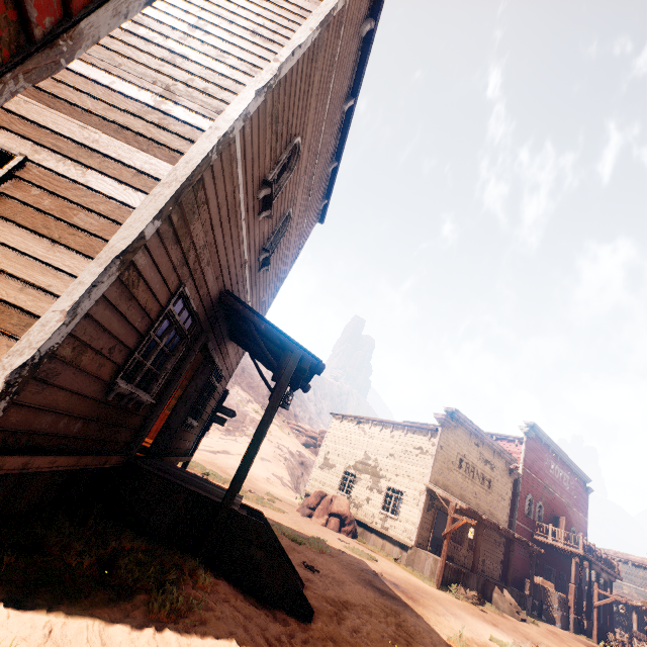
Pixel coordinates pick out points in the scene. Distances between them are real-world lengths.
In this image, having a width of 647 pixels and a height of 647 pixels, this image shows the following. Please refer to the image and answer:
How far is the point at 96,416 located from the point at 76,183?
8.34ft

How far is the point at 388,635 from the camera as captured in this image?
5.91 metres

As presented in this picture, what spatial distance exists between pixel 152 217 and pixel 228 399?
46.4m

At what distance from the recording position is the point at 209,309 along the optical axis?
5.88 meters

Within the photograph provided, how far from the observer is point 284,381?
5.63m

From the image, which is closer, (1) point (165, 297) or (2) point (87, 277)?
(2) point (87, 277)

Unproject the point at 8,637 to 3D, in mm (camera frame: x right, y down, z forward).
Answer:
(-1987, 1980, 2041)

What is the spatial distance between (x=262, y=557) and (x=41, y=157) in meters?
5.94

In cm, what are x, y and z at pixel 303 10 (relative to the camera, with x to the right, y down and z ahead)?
(-30, -483, 500)

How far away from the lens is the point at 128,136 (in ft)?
11.5

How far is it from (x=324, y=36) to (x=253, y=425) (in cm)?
4197

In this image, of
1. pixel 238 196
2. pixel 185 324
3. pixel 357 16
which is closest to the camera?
pixel 238 196

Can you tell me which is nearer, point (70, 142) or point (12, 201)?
point (12, 201)

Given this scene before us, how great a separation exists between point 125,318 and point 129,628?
2727 millimetres

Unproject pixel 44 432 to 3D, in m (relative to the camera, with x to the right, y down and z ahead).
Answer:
(-2.62, 1.02, 3.04)

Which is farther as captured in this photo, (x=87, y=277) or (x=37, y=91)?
(x=37, y=91)

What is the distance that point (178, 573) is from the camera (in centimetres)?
387

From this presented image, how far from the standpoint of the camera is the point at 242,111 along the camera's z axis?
3889mm

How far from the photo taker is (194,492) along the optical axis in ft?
16.2

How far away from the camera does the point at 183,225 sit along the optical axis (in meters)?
3.80

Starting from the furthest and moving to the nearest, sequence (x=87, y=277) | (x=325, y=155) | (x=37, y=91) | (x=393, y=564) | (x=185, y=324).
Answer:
(x=393, y=564) > (x=325, y=155) > (x=185, y=324) > (x=37, y=91) > (x=87, y=277)

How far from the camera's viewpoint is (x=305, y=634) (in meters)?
4.46

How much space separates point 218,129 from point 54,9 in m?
2.58
